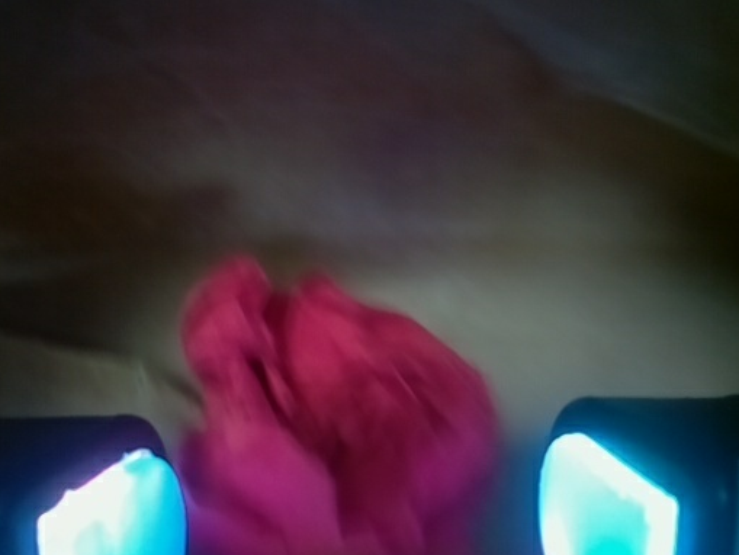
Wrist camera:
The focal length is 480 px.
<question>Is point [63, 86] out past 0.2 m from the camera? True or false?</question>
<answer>False.</answer>
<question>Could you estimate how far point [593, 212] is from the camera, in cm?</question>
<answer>10.5 cm, roughly.</answer>
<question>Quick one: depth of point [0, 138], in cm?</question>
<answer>It's 10.7 cm away.</answer>
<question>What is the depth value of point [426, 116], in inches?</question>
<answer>Somewhere near 4.3 in.</answer>
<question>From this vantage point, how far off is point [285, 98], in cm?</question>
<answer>About 10.9 cm.</answer>
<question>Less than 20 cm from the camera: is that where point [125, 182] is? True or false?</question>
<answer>True.</answer>
